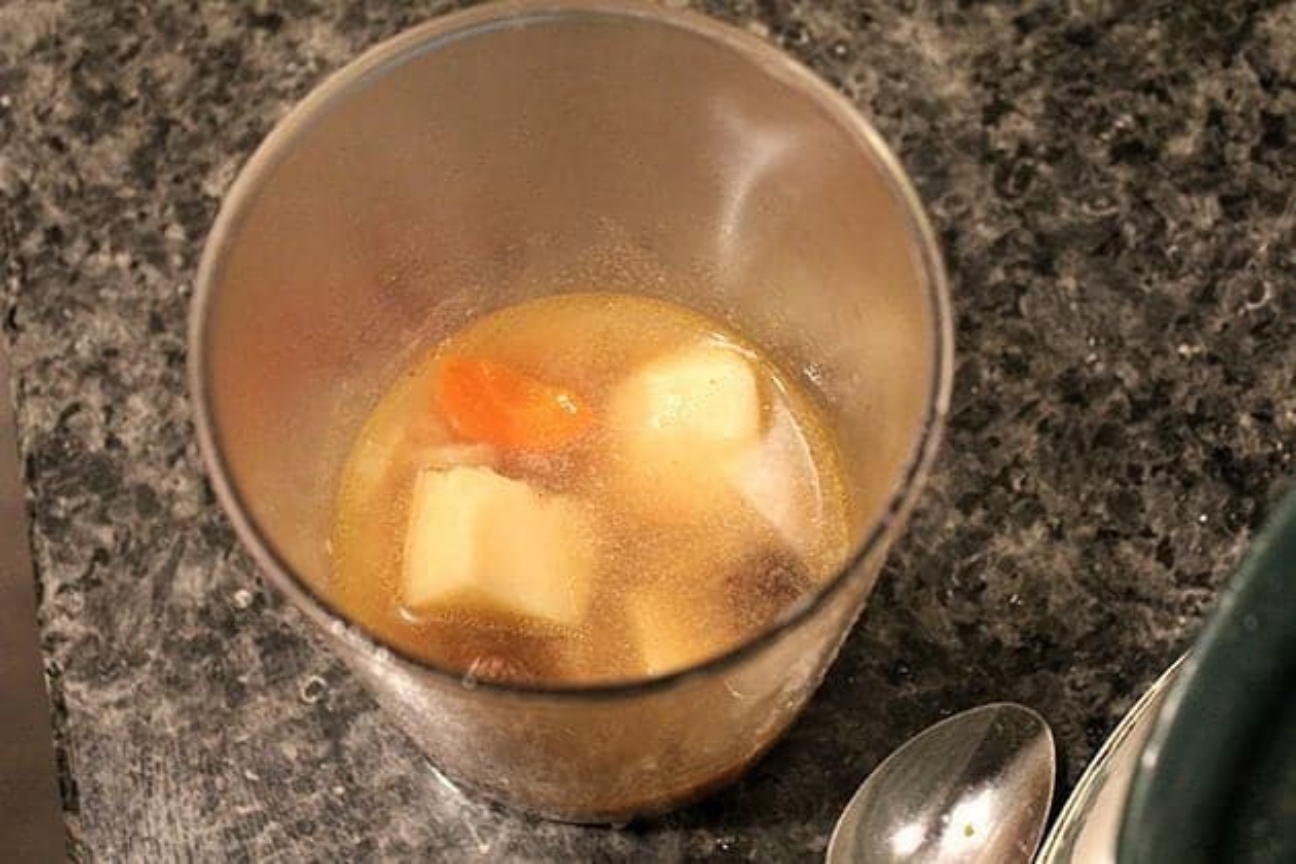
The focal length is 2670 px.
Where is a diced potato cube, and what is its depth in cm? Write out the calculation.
Location: (494, 548)
Edges: (410, 523), (589, 577)
Apparent size = √((589 − 410)² + (577 − 523)²) = 187 px
True size ≈ 2.3 cm
Distance from the camera = focal length × true size ÷ apparent size = 2670 × 2.3 ÷ 187 = 32.8 cm
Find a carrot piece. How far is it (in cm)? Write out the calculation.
Location: (507, 406)
Edges: (437, 385), (585, 428)
Apparent size = √((585 − 437)² + (428 − 385)²) = 154 px
True size ≈ 2.0 cm
Distance from the camera = focal length × true size ÷ apparent size = 2670 × 2.0 ÷ 154 = 34.7 cm
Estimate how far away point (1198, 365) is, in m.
0.366
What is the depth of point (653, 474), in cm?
33.9
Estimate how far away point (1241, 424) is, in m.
0.362
